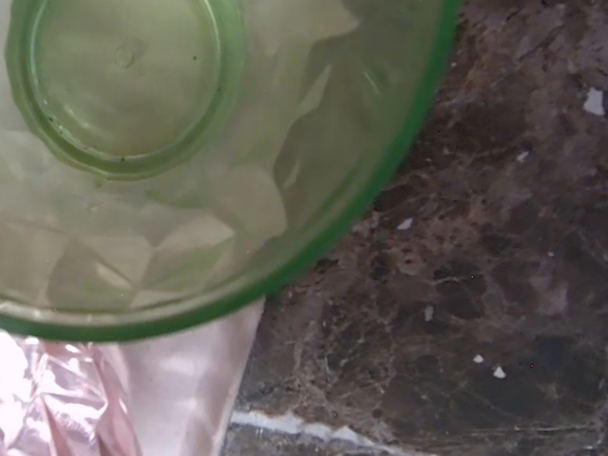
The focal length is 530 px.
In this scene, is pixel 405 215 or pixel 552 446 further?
pixel 552 446

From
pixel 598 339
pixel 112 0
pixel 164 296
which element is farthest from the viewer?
pixel 598 339

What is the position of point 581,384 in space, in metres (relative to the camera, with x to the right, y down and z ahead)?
(0.081, 0.045, 0.198)

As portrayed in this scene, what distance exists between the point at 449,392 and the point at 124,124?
0.127 m

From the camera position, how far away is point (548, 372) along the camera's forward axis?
0.194 meters

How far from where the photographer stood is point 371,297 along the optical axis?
0.573ft

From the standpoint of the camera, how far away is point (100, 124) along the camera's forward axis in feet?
0.462

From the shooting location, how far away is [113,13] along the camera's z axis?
0.450 ft

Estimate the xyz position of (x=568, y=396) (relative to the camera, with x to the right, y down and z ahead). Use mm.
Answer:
(77, 49, 197)

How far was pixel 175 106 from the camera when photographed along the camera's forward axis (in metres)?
0.146

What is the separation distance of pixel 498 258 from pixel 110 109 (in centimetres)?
12.3

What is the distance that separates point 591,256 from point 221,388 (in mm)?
117

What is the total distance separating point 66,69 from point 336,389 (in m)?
0.122

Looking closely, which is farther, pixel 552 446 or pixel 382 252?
pixel 552 446

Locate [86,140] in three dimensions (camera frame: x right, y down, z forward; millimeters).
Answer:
(-61, -23, 140)

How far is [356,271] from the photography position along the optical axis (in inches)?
6.77

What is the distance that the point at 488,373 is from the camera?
0.620 feet

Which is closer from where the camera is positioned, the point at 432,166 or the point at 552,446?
the point at 432,166

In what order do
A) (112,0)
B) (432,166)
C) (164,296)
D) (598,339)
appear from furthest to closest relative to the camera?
(598,339) → (432,166) → (112,0) → (164,296)

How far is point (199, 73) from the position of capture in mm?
146

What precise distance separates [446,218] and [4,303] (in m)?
0.140

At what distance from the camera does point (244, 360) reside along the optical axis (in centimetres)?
15.2

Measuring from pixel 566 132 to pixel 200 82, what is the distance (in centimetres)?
10.7
